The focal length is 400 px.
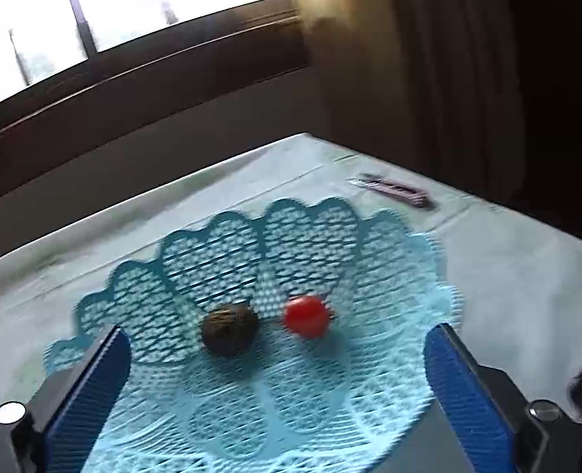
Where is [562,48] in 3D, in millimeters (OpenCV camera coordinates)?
(1123, -749, 1241)

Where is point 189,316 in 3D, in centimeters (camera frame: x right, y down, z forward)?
(-6.8, 5.5, 26.4)

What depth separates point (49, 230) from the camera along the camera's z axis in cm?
70.7

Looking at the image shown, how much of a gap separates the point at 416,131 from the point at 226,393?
2.373 feet

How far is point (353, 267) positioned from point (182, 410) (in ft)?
0.436

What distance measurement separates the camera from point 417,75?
29.32 inches

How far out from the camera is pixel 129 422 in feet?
0.621

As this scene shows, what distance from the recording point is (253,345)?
242 mm

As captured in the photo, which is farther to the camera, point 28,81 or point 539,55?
point 539,55

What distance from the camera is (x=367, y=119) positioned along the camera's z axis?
2.824ft

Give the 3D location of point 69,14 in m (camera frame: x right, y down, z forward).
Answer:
(-0.478, -0.481, 0.684)

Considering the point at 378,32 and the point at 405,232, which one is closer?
the point at 405,232

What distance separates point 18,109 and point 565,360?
37.64 inches

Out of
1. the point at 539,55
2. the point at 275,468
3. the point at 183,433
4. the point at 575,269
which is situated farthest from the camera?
the point at 539,55

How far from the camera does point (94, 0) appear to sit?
0.688 meters

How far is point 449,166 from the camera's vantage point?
2.898 feet

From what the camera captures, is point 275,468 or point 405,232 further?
point 405,232

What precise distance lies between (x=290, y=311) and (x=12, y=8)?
35.32 inches

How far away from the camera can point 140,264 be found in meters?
0.264

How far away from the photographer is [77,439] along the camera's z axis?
0.074m

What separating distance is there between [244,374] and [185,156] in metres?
0.640

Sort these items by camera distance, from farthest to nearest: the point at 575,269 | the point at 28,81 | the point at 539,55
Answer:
the point at 539,55 → the point at 28,81 → the point at 575,269

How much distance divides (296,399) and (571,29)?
1.842m
